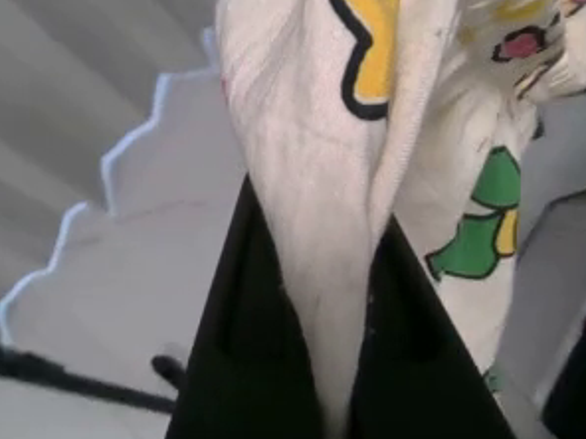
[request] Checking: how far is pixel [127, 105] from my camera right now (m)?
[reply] Roughly 1.43 metres from the viewpoint.
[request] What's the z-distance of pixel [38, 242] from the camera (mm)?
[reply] Pixel [38, 242] sits about 1396 millimetres away.
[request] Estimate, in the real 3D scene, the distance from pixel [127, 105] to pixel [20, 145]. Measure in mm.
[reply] approx 262 millimetres
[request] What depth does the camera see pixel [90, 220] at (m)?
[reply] I'd estimate 1.43 metres.
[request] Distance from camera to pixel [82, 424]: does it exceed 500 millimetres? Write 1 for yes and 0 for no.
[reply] 1
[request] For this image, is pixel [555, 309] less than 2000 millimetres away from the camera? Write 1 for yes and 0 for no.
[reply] 1
